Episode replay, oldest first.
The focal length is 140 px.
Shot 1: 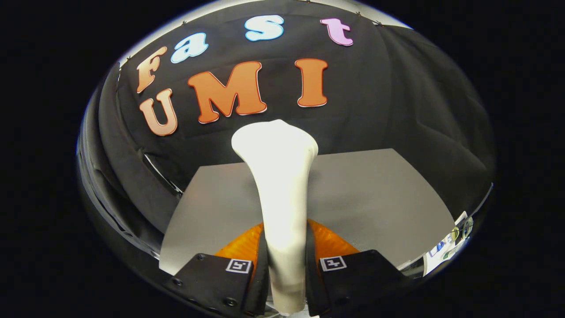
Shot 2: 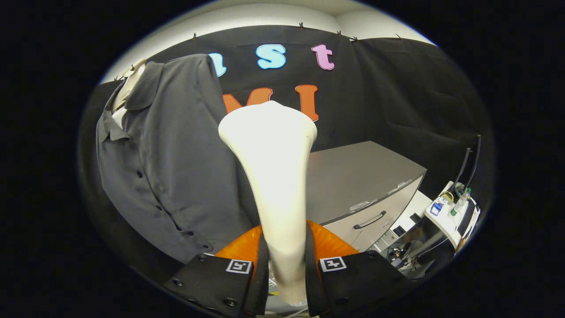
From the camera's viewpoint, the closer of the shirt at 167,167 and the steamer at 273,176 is the steamer.
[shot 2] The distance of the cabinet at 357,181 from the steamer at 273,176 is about 30.4 centimetres.
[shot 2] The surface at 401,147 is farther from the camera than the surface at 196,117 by 62.4 centimetres.
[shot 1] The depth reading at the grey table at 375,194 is 18.4 centimetres.
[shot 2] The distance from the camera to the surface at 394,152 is 44.8 centimetres.
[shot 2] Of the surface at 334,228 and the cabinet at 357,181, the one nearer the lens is the surface at 334,228.
